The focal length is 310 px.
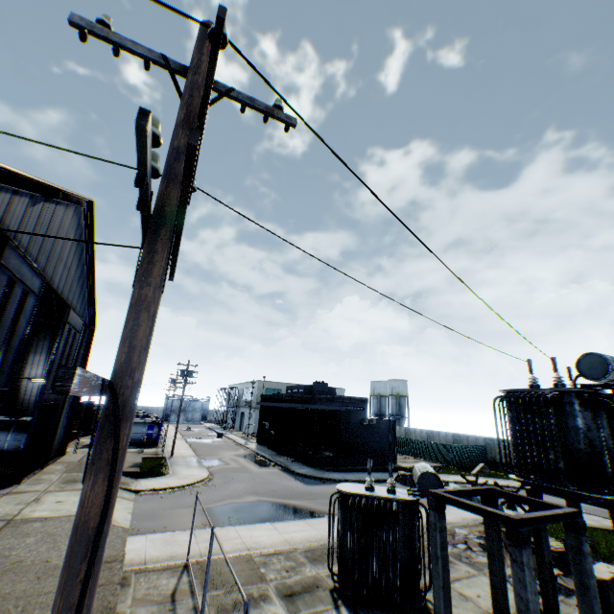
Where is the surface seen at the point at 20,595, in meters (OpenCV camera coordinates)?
(-7.49, 7.54, 8.03)

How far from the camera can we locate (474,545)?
46.8 ft

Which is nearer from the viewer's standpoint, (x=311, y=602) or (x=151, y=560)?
(x=311, y=602)

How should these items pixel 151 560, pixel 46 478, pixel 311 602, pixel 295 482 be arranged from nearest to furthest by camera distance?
pixel 311 602, pixel 151 560, pixel 46 478, pixel 295 482

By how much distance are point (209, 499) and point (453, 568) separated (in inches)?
549

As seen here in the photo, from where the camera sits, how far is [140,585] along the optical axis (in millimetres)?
9625

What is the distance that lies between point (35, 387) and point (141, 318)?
3270 centimetres

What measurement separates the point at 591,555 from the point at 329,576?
416 inches

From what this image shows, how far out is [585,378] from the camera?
28.1 ft

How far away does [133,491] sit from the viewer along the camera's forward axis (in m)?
19.5

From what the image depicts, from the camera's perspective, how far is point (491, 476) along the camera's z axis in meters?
32.2

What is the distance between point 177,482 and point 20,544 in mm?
12092

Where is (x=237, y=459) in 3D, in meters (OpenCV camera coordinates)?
(-7.62, 16.65, 33.62)

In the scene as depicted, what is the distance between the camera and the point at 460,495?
8727mm

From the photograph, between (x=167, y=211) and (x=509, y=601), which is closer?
(x=167, y=211)

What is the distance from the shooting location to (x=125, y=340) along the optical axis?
228 centimetres

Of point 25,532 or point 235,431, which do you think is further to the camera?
point 235,431

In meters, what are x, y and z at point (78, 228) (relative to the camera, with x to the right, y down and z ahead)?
(-14.24, -4.87, 19.11)

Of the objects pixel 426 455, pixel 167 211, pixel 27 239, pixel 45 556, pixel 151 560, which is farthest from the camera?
pixel 426 455

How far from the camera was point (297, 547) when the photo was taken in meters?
12.9

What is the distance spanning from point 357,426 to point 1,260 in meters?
32.9

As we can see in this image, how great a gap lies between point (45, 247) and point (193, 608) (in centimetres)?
1632

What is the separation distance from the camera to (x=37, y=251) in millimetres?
14414
